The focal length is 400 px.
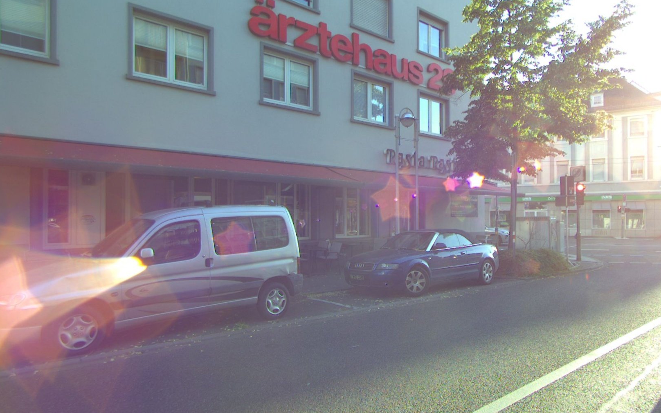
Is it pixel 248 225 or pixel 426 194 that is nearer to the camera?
pixel 248 225

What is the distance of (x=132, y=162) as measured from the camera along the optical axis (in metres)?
7.52

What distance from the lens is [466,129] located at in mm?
13267

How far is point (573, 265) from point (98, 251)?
13321 mm

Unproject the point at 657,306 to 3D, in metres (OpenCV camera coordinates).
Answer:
(5.46, 1.61, 6.63)

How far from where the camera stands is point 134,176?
9342 millimetres

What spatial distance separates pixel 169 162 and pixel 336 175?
4538 millimetres

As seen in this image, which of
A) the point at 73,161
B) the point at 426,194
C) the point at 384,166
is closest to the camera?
the point at 73,161

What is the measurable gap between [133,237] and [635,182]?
42997 millimetres

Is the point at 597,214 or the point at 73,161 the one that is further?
the point at 597,214

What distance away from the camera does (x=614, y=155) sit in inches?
1445

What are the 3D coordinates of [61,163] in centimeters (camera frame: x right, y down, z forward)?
(-453, -69, 685)

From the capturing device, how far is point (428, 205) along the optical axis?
15.9 metres

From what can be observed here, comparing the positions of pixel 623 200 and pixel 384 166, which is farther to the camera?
pixel 623 200

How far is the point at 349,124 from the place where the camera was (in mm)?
13455

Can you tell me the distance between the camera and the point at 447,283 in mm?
9667

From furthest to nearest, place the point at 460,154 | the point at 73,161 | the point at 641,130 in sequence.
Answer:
the point at 641,130, the point at 460,154, the point at 73,161

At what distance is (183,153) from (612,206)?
39990mm

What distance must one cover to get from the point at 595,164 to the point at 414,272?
124 ft

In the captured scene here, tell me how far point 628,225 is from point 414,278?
37.6m

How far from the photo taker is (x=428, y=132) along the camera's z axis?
15845 mm

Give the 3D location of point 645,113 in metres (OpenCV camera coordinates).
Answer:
(28.14, -8.01, 35.72)

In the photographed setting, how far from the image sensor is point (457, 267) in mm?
9185
